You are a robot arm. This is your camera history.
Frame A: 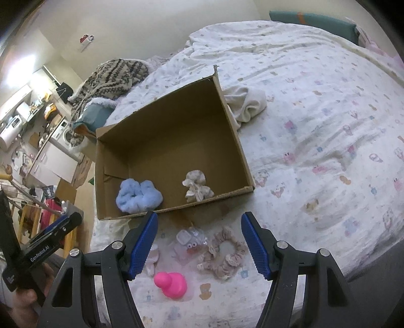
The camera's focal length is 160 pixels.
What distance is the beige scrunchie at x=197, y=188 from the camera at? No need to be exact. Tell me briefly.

27 cm.

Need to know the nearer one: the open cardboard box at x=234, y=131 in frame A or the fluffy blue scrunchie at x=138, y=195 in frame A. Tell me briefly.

The open cardboard box is in front.

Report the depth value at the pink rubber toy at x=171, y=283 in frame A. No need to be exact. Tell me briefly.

Depth: 19 cm.

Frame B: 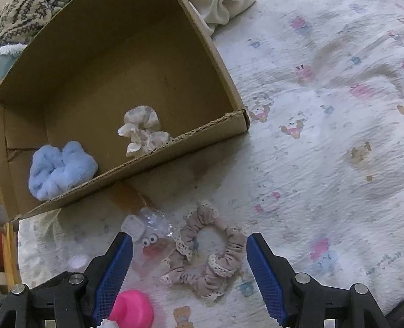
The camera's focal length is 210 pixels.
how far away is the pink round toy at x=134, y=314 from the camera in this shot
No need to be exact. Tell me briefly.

That's 14 cm.

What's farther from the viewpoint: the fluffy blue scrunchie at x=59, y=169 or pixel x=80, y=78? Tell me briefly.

Pixel x=80, y=78 is more distant.

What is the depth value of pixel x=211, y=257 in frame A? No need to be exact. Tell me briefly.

It's about 21 cm away.

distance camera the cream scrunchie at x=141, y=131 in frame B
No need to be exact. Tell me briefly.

It's roughly 20 cm from the lens.

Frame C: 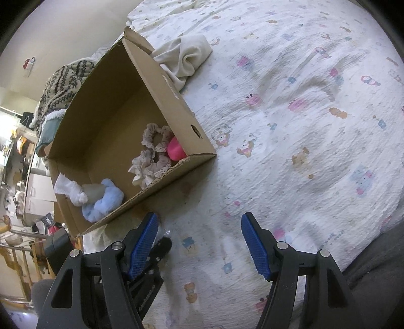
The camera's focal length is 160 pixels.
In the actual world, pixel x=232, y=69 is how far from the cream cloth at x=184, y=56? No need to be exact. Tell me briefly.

approx 8 cm

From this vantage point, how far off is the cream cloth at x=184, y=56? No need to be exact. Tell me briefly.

20 cm from the camera.

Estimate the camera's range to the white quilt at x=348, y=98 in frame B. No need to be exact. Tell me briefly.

Maybe 16 cm.

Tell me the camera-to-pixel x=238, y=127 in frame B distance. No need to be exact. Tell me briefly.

It's roughly 15 cm from the lens.

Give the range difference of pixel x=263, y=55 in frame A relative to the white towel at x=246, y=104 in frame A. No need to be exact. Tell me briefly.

Close to 22 cm.

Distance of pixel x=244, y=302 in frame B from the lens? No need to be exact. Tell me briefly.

Approximately 13 cm.

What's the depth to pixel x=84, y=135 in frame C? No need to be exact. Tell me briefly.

Its depth is about 24 cm.

